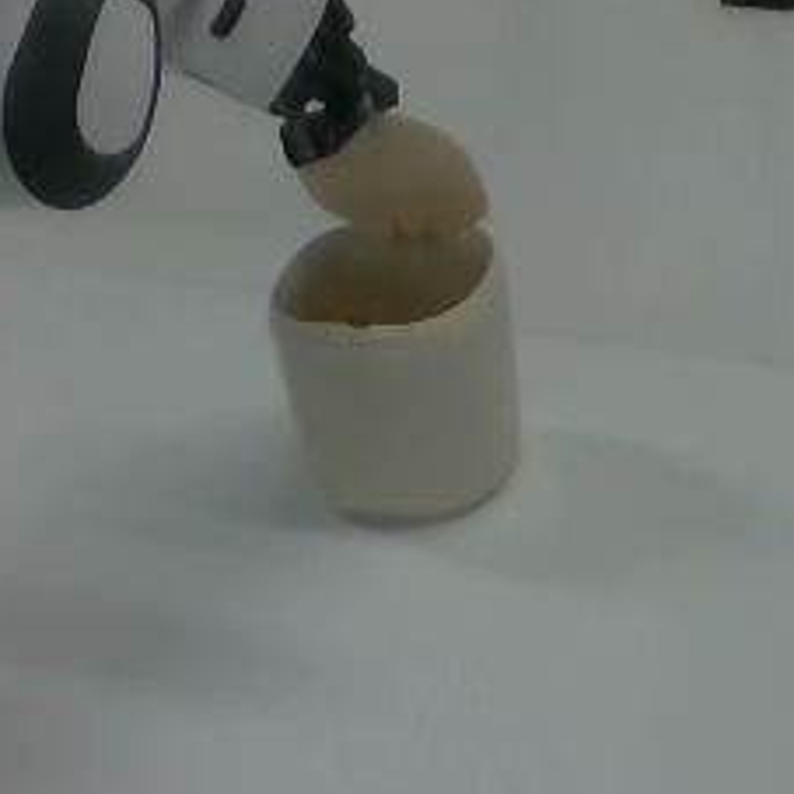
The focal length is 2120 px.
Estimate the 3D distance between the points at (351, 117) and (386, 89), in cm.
5.6
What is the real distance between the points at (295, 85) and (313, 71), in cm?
2.3
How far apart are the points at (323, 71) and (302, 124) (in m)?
0.03
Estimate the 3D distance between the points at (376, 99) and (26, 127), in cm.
31.4
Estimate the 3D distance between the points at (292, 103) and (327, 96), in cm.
6.7
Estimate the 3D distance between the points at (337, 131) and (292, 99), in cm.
3.6
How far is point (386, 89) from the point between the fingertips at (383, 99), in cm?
1.8
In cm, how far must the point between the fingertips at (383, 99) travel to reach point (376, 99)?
2.3
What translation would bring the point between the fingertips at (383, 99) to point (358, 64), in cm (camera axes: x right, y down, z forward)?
-1.2, -1.2, -4.2
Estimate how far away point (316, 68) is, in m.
1.10
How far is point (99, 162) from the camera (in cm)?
91.7
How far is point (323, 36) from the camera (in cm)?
111.7
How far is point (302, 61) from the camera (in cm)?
109.1
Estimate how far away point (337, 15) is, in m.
1.14
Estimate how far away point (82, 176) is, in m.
0.92
